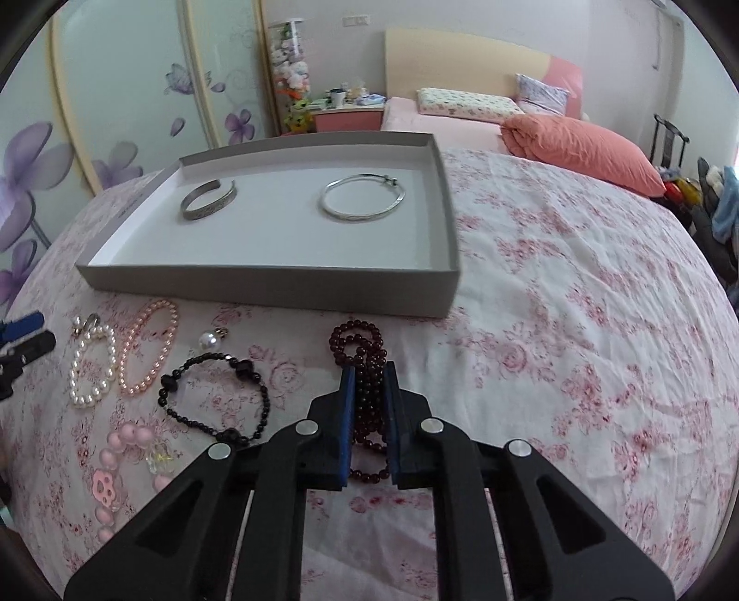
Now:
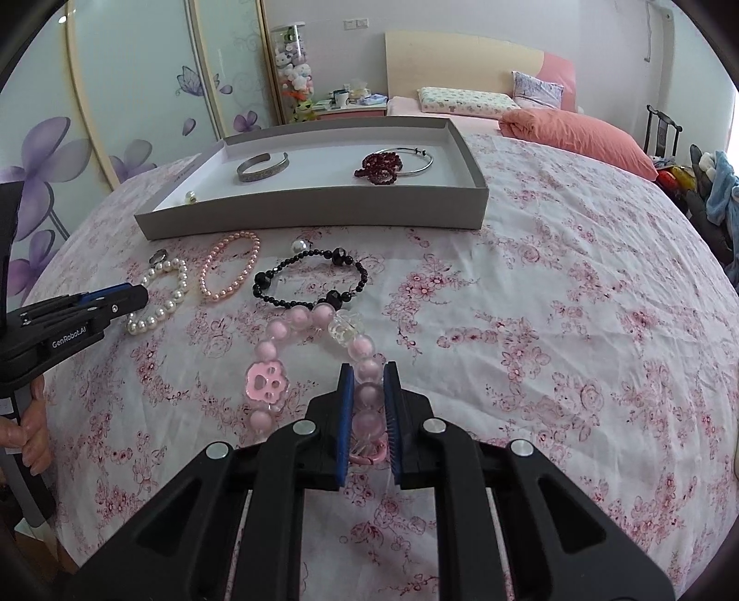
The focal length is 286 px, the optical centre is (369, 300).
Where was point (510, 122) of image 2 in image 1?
[512, 127]
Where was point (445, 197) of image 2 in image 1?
[394, 283]
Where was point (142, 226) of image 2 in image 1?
[84, 274]
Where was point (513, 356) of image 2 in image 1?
hidden
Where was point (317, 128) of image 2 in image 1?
[275, 146]
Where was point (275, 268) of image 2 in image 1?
[182, 367]
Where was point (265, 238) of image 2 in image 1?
[185, 314]
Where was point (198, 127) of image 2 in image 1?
[187, 127]
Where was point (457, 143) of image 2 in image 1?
[438, 172]
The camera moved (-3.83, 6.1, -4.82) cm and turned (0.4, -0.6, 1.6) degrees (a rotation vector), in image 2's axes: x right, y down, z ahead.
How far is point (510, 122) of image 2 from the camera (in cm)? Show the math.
Same point in image 1: (512, 127)
Lens distortion: too large to triangulate
Depth ≈ 106.7 cm
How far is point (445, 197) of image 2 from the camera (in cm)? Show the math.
Same point in image 1: (394, 283)
Lens distortion: too large to triangulate
Depth ≈ 17.6 cm
